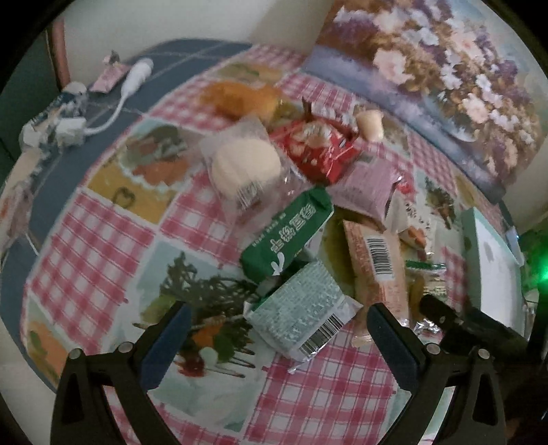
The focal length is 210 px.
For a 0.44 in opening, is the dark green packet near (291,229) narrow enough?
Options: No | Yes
No
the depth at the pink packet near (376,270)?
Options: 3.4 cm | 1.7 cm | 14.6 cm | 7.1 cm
14.6 cm
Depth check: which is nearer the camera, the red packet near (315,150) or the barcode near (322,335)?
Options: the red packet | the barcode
the barcode
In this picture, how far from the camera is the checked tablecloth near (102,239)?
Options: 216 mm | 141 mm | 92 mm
141 mm
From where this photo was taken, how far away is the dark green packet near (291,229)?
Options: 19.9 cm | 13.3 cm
13.3 cm
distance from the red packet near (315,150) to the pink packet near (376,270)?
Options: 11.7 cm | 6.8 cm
11.7 cm
